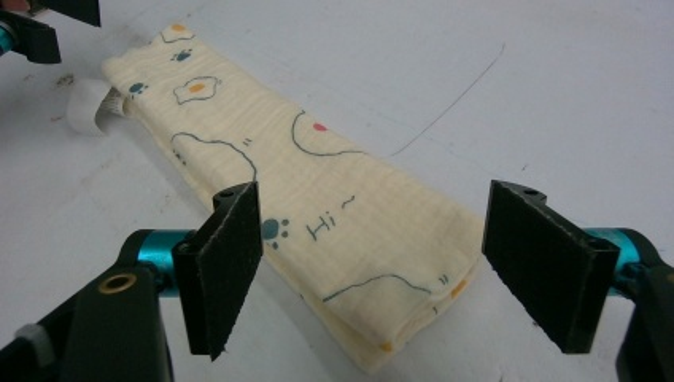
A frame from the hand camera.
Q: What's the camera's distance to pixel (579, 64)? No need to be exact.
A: about 20 cm
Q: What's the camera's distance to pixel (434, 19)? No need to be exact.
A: about 25 cm
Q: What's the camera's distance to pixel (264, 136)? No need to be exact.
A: about 19 cm
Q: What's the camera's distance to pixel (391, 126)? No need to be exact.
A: about 20 cm
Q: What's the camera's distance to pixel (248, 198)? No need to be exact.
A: about 9 cm
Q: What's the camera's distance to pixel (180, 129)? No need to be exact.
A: about 20 cm
